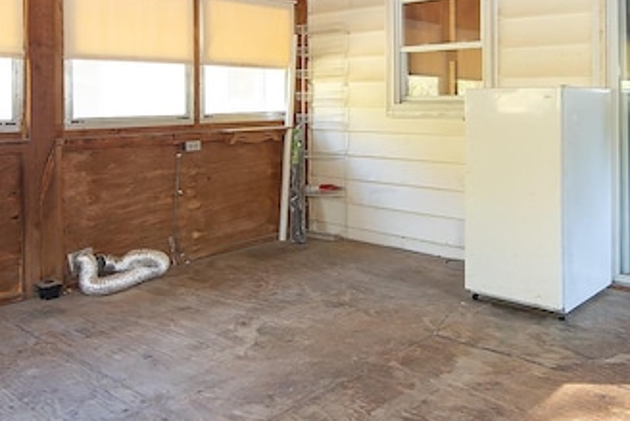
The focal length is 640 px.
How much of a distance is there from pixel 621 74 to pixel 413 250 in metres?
2.36

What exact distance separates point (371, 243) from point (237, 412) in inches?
128

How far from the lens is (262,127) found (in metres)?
6.15

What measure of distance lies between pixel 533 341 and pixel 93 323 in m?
2.67

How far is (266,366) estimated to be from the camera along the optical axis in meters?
3.40

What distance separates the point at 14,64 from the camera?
15.5ft

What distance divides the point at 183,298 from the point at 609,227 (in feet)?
9.80

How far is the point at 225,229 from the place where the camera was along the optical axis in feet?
19.7

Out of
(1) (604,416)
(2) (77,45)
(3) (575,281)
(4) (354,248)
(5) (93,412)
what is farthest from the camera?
(4) (354,248)

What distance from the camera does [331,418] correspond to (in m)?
2.79

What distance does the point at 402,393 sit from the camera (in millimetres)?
2953

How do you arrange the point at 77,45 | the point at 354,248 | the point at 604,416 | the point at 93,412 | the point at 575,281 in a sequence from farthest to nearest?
1. the point at 354,248
2. the point at 77,45
3. the point at 575,281
4. the point at 93,412
5. the point at 604,416

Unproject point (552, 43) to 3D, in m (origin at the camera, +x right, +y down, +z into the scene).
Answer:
(1.73, -1.22, 4.38)

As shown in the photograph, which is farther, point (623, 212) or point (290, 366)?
point (623, 212)

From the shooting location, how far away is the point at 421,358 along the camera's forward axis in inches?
131

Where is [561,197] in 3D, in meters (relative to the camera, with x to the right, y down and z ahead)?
(1.45, -0.07, 3.56)

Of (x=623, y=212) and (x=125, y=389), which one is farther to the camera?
(x=623, y=212)

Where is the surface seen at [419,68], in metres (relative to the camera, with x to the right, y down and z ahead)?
(0.93, -1.26, 5.51)

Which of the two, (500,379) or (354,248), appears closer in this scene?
(500,379)

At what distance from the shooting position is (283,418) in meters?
2.83

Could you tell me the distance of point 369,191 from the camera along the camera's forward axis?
5.96 metres

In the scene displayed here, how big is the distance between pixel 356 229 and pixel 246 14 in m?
2.23

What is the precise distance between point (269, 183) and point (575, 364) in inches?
149
